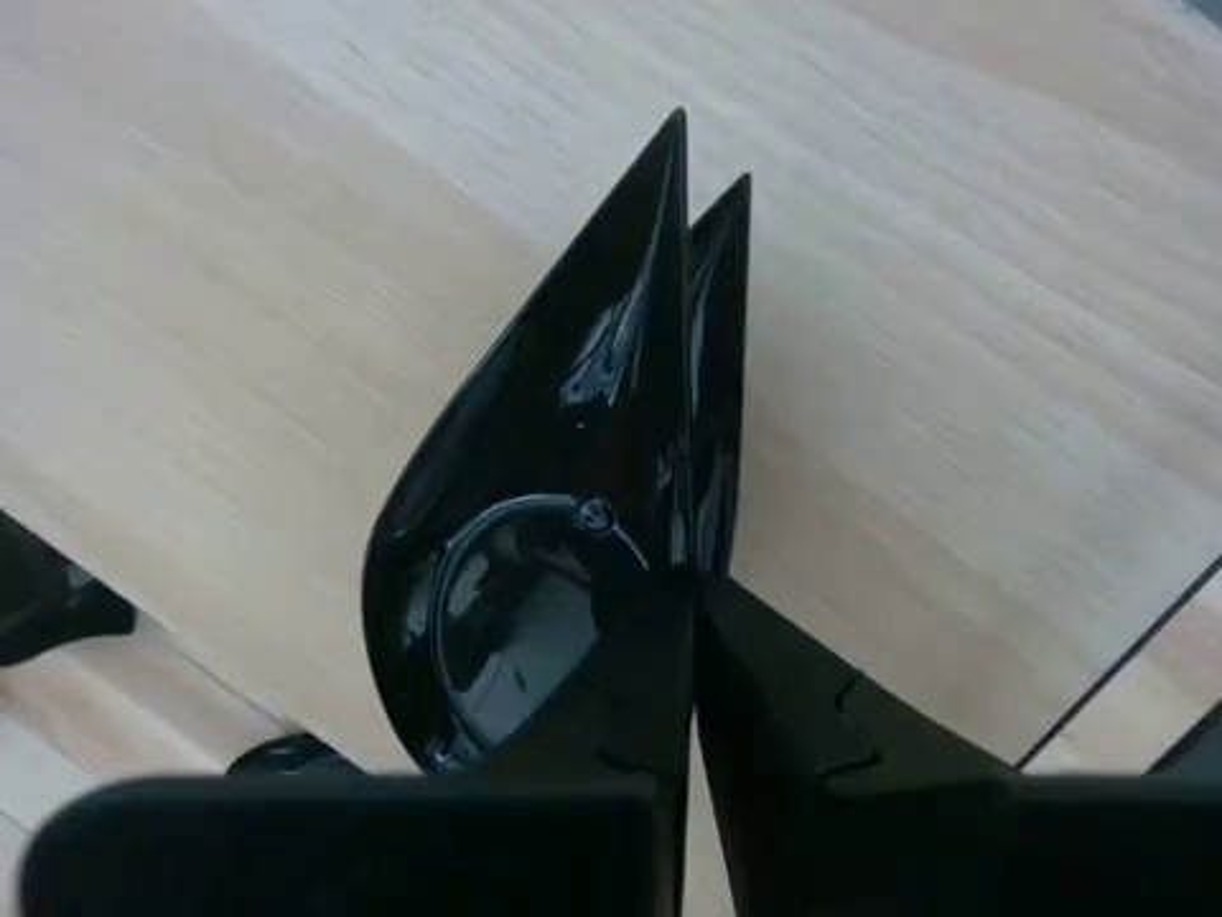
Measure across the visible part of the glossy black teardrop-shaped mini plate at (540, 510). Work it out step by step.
True size ≈ 8.9 cm
Edge pixels: (395, 727), (744, 276)
Size in the image = √((744 − 395)² + (727 − 276)²) = 570 px
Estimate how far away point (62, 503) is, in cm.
16.7
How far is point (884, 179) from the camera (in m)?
0.136
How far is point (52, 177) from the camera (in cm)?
15.3
